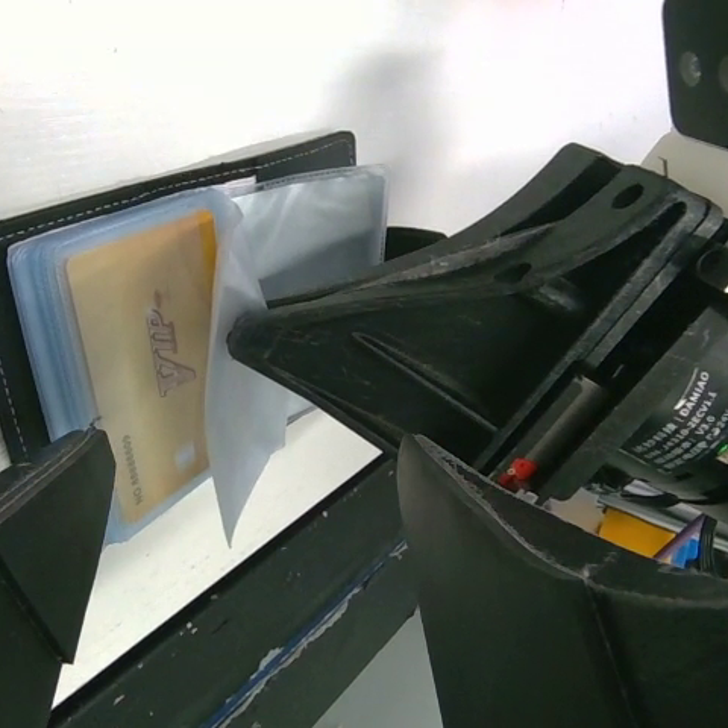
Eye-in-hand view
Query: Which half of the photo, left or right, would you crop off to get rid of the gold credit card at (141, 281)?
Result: left
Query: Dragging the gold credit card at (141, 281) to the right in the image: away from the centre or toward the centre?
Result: toward the centre
